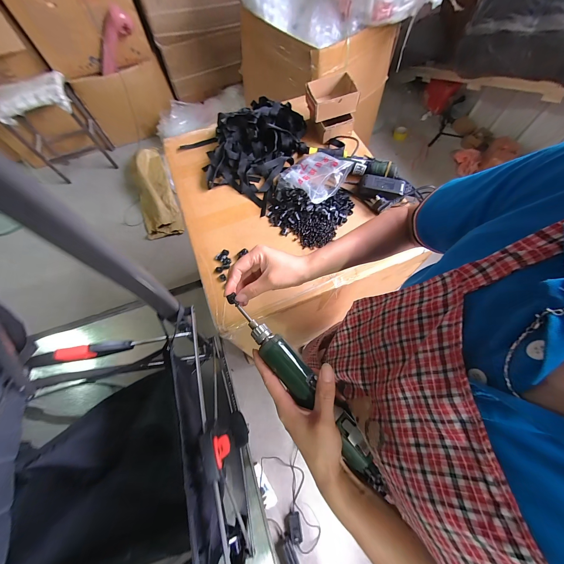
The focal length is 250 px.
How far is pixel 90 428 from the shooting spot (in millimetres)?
422

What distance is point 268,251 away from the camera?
1.178ft

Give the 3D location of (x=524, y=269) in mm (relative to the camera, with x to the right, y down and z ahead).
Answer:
(179, -9, 183)

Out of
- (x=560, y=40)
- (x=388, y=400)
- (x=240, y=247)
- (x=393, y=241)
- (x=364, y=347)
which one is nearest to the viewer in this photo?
(x=388, y=400)

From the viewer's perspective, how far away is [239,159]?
29.36 inches

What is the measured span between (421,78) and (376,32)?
106.3 centimetres

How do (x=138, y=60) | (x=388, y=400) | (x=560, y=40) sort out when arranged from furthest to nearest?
(x=138, y=60) > (x=560, y=40) > (x=388, y=400)

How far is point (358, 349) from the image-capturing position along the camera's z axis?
30.8 centimetres

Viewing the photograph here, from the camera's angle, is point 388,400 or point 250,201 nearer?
point 388,400

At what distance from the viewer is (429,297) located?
237 millimetres

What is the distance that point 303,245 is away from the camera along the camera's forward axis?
0.658m

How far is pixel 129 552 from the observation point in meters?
0.395

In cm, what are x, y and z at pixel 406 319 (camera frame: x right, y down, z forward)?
(12.3, 3.7, 24.6)

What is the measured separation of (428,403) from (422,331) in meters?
0.062

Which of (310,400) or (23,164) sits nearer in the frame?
(310,400)

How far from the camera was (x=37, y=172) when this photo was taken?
6.308 feet

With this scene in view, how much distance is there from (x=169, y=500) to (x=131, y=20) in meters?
2.209

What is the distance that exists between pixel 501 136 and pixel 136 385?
250.4 centimetres

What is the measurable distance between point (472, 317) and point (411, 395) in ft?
0.277

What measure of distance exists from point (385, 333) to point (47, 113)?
2.329 metres

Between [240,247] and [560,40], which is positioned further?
[560,40]

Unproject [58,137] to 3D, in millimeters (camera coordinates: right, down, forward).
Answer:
(-1590, -1023, 1758)

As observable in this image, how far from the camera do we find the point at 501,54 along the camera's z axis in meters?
1.273
